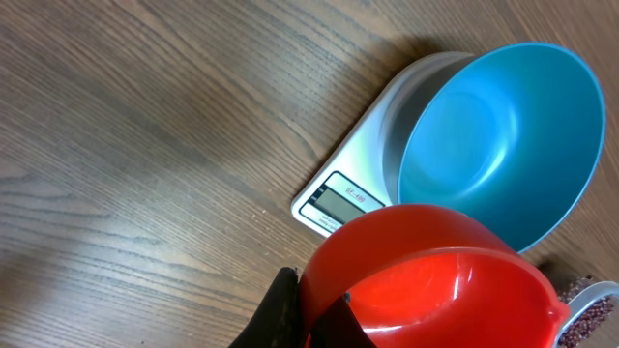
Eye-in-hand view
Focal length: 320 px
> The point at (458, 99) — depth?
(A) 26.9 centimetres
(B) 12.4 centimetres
A
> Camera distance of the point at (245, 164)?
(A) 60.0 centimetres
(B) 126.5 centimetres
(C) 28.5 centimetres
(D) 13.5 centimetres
C
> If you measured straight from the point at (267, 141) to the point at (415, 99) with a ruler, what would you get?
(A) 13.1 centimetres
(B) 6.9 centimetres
A
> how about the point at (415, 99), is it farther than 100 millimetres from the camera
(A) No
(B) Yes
B
